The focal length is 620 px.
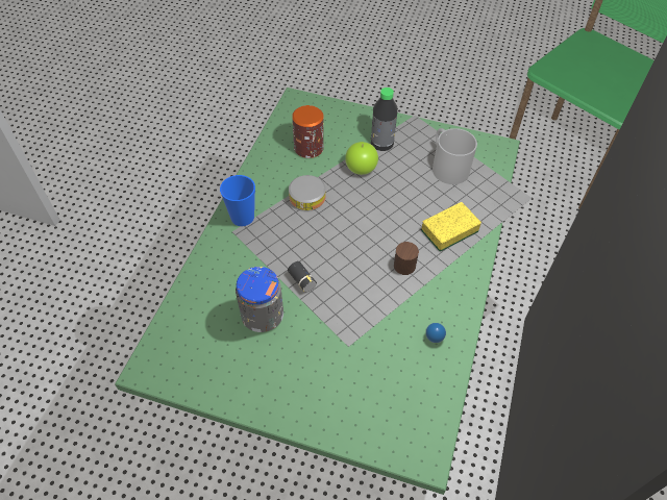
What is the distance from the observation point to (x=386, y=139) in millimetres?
1520

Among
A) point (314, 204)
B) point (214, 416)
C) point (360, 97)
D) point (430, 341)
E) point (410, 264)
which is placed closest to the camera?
point (214, 416)

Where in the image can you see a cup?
(239, 191)

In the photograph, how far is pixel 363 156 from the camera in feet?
4.748

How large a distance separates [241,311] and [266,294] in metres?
0.083

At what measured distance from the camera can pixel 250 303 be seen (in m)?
1.163

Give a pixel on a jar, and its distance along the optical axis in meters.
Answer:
(260, 299), 1.156 meters

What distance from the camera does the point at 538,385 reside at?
163.4 cm

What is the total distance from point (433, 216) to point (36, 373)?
1449 mm

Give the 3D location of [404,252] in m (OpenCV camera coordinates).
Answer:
(0.149, 0.005, 1.298)

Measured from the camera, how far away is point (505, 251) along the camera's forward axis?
2370mm

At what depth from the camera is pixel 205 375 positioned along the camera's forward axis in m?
1.192

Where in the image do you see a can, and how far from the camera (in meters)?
(306,193), 1.420 meters

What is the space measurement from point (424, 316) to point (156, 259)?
1.360 meters

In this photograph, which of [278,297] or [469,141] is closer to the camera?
[278,297]

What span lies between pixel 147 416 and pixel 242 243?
0.891 m

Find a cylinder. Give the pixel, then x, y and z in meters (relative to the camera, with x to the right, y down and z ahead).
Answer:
(405,257), at (0.150, 0.016, 1.290)

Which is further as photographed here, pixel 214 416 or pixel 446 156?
pixel 446 156

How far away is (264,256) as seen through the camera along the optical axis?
1357mm

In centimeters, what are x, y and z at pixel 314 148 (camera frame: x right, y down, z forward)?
(-4.6, -24.5, 150.8)

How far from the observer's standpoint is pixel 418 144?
5.144 feet
